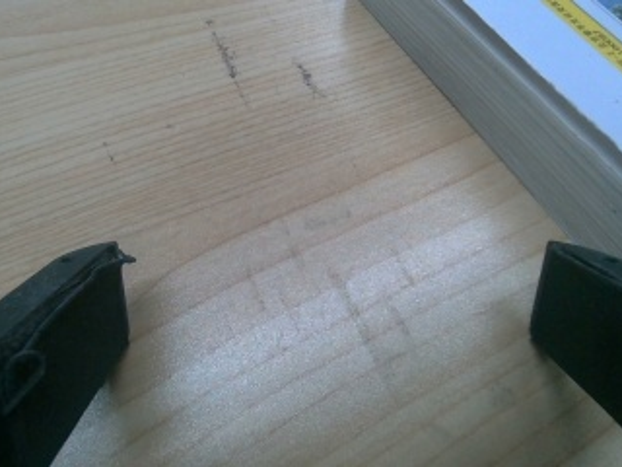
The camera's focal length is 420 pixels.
If I'm looking through this camera, how far away is the point at <205, 242>?
approx. 10.7 cm
If I'm looking through this camera, how far away is the point at <479, 211>?
approx. 11.4 cm
If I'm looking through this camera, how far away is the point at <271, 345>?
approx. 9.7 cm
If I'm looking through this camera, how far away is the point at <222, 374>?
approx. 9.3 cm
If I'm looking through this camera, how far away is the point at <135, 76>?
approx. 13.1 cm
If I'm looking through this camera, how far away is the point at <380, 442>?
approx. 8.9 cm
Say the depth of the point at <78, 314>.
approx. 6.8 cm
